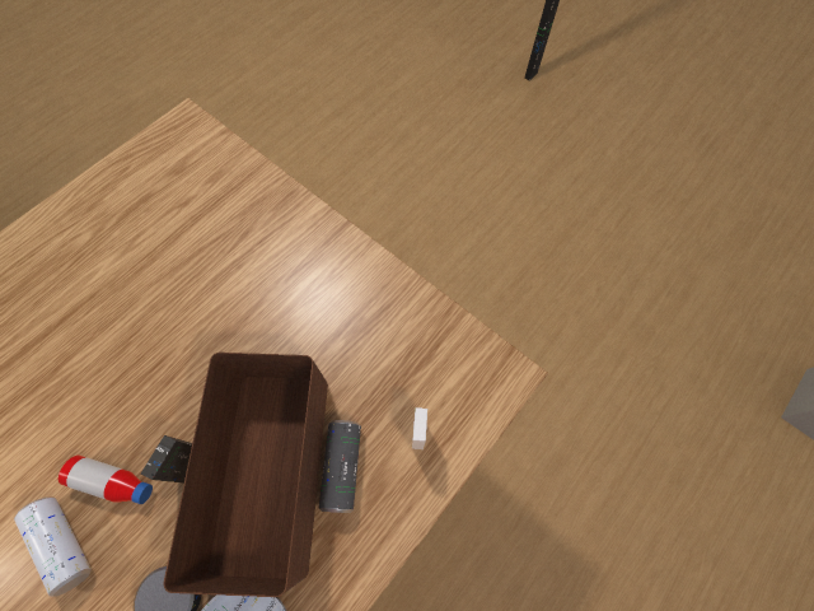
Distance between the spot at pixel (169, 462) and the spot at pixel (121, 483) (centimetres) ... 11.3 centimetres
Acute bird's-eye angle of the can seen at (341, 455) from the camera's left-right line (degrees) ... 87°
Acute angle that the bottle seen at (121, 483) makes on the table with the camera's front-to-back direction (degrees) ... 75°
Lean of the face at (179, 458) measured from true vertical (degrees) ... 0°
